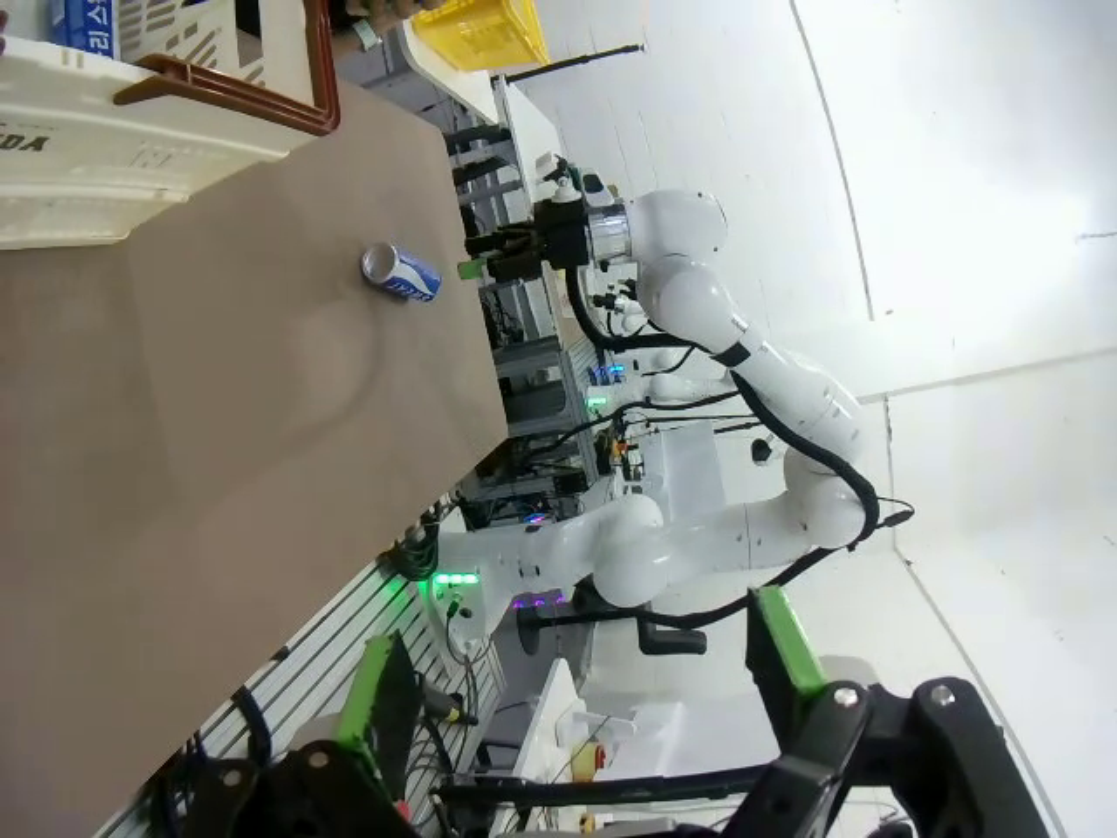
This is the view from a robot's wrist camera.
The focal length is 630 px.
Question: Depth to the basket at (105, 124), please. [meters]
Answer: The range from the camera to the basket at (105, 124) is 0.195 meters.

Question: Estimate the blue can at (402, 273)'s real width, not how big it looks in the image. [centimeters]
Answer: For the blue can at (402, 273), the width is 5.6 centimeters.

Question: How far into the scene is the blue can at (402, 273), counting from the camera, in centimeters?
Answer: Measured from the camera, the blue can at (402, 273) is 74.3 centimeters away.

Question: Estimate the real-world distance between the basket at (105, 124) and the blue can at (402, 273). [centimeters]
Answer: distance from the basket at (105, 124) to the blue can at (402, 273) is roughly 55.2 centimeters

